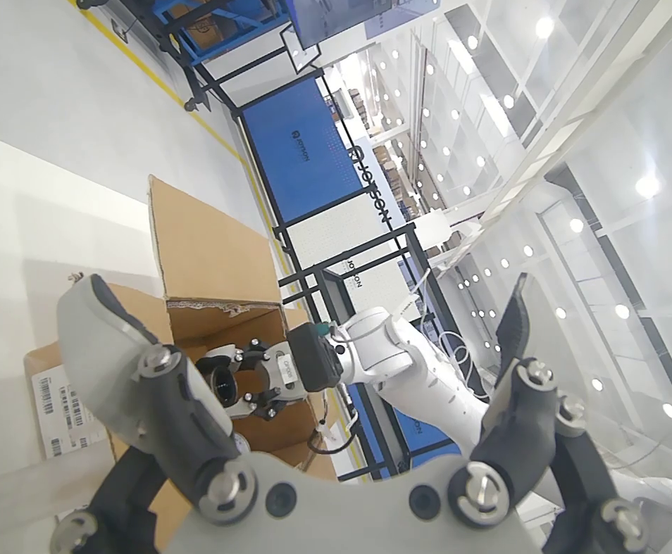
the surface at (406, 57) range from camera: 15.2 feet.
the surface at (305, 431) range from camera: 1.8 feet.
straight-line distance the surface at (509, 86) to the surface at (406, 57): 5.1 feet.
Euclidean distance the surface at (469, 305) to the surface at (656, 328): 8.7 feet.
